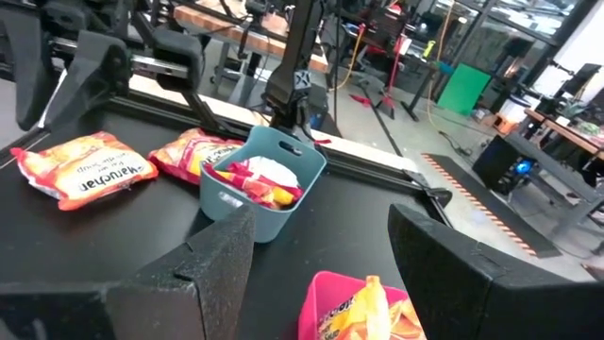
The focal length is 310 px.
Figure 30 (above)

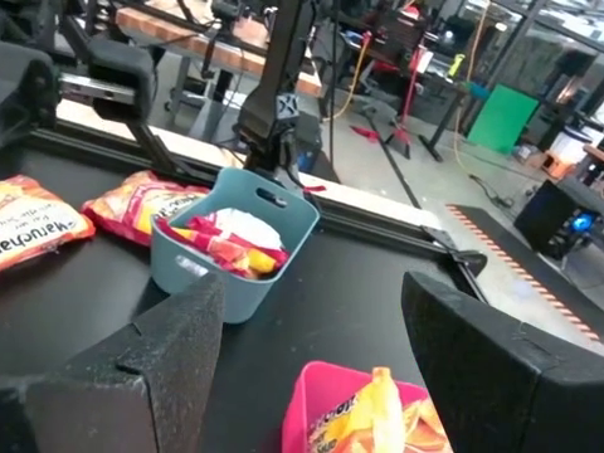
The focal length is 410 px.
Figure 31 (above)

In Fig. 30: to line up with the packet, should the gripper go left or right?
left
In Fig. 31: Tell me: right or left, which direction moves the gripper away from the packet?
right
